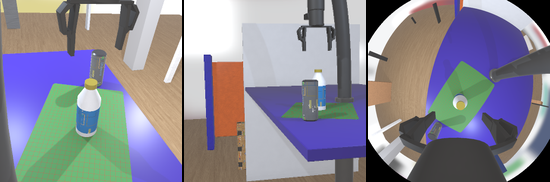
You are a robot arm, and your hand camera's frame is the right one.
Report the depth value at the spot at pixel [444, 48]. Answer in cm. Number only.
35.9
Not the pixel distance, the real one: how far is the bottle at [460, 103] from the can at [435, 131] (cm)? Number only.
22.3
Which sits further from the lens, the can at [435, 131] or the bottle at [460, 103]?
can
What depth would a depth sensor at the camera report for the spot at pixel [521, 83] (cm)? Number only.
37.7
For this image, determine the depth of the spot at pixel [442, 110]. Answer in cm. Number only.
37.4
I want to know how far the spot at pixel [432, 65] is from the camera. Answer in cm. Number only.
117.9
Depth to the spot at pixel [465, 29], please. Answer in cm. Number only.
35.3
